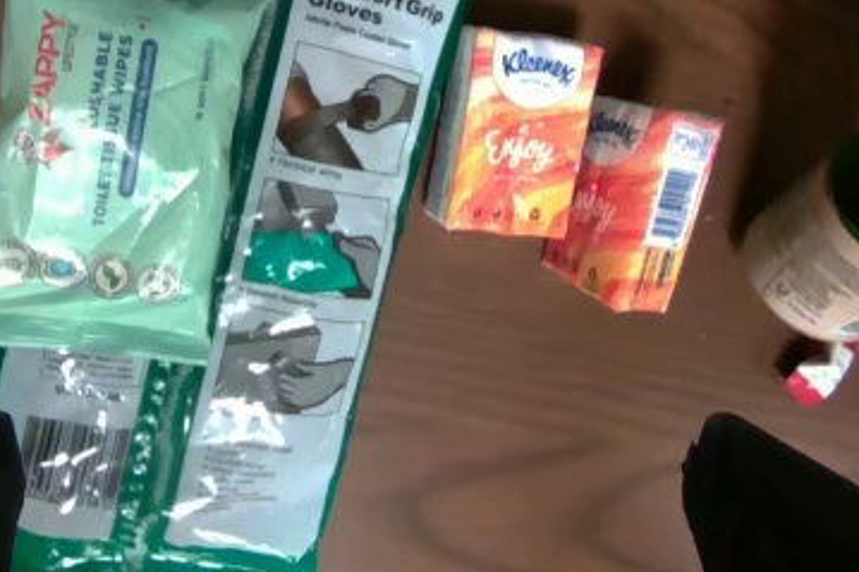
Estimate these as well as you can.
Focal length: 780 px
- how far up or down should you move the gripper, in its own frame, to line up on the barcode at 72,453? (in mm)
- 134mm down
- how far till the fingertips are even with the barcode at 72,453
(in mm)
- 133mm
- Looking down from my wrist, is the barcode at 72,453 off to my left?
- yep
